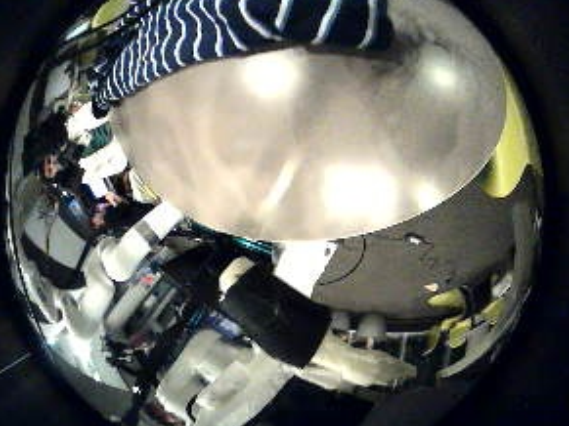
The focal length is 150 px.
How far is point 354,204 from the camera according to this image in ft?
0.500

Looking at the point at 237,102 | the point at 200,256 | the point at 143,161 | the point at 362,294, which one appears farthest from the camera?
the point at 362,294

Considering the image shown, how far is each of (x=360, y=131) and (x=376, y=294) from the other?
2.268 m

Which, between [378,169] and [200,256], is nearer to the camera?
[378,169]

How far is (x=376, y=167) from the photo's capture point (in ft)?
0.394

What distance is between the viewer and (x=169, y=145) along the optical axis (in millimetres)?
191

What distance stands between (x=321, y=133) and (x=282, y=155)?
1.78 inches

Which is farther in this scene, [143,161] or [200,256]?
[200,256]

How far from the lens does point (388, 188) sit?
0.128 meters

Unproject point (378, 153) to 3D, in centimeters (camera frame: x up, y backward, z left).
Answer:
(5.1, -11.2, -8.4)

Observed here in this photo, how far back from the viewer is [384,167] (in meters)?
0.117

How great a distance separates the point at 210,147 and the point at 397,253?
1.538m

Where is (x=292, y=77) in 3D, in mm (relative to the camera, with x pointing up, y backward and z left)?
(113, -94, -9)

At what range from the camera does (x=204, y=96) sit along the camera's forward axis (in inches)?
4.86

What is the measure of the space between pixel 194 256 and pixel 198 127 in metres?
0.472

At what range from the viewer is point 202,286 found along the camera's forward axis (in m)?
0.356

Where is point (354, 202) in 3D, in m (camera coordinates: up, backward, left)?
(0.011, -0.151, -0.076)

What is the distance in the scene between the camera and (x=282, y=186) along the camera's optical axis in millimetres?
171

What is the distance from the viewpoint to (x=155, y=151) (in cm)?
21.5

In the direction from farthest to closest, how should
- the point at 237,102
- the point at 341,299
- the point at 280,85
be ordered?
the point at 341,299 > the point at 237,102 > the point at 280,85

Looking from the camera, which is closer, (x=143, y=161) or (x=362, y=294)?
(x=143, y=161)

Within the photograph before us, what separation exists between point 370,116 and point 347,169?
5.2 centimetres

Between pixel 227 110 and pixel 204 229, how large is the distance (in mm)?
449
